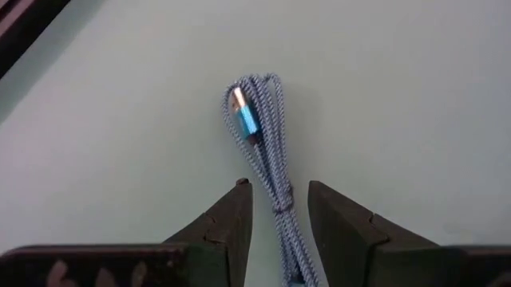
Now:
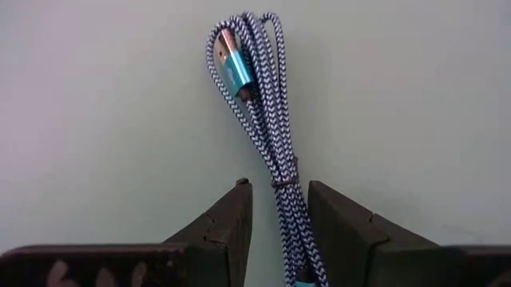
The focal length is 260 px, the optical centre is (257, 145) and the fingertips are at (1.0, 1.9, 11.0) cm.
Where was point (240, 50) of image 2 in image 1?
[249, 105]
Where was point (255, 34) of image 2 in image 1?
[260, 93]
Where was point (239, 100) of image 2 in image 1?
[248, 139]
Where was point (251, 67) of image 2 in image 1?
[257, 118]
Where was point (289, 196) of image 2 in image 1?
[286, 219]
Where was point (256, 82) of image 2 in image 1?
[261, 130]
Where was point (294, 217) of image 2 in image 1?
[288, 236]
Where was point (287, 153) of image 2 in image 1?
[284, 186]
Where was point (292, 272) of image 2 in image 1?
[289, 276]
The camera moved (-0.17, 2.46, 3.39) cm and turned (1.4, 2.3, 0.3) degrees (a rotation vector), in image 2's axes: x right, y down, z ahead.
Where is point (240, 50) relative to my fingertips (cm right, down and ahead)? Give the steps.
Same point in image 1: (249, 105)
Lens distortion: small
With the camera's turn undone = (249, 105) rotated by (-1.4, -2.3, -0.3) degrees = (238, 111)
Disparity in y = 111 − 50 = 61 px
Pixels from centre = 111 − 145 = -34 px
Depth = (focal length × move down − pixels from centre × move ahead) ÷ disparity = (260 × 2.46 − (-34) × 3.39) ÷ 61 = (639.6 − (-115.26)) ÷ 61 = 754.86 ÷ 61 = 12.4 cm
Right of the camera = (x − centre x) × depth ÷ focal length = (240 − 257) × 12.4 ÷ 260 = -0.8 cm
Down from the camera = (y − centre y) × depth ÷ focal length = (50 − 145) × 12.4 ÷ 260 = -4.5 cm
From the fingertips = (right, down, depth) − fingertips = (-0.8, -4.5, 12.4) − (1.0, 1.9, 11.0) = (-1.8, -6.4, 1.4) cm
Between the fingers? no
